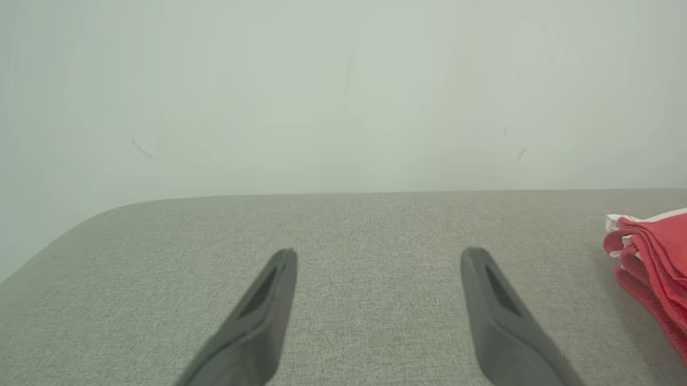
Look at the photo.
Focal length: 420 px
What's the depth of the spot at pixel (493, 148) in this frame? 25.4 inches
What's the depth of the spot at pixel (8, 23) in this frame? 24.0 inches
What's the depth of the spot at pixel (419, 373) in this frame? 9.0 inches
What's the depth of the spot at pixel (30, 77) in this frame? 24.9 inches
What's the depth of the spot at pixel (202, 13) in this frame? 23.6 inches
What's the depth of the spot at pixel (581, 46) in this frame? 23.4 inches
